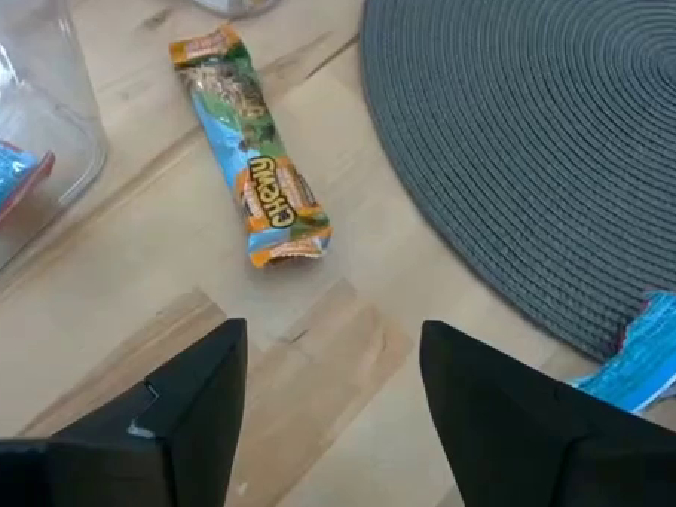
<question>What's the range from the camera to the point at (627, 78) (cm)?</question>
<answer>28.3</answer>
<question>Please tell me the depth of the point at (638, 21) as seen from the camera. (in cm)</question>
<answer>30.3</answer>
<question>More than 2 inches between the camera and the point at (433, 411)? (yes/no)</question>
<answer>yes</answer>
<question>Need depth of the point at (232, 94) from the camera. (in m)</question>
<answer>0.220</answer>
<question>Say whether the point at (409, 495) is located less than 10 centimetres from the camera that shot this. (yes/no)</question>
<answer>no</answer>
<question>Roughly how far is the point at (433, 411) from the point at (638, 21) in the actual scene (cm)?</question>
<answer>30.8</answer>
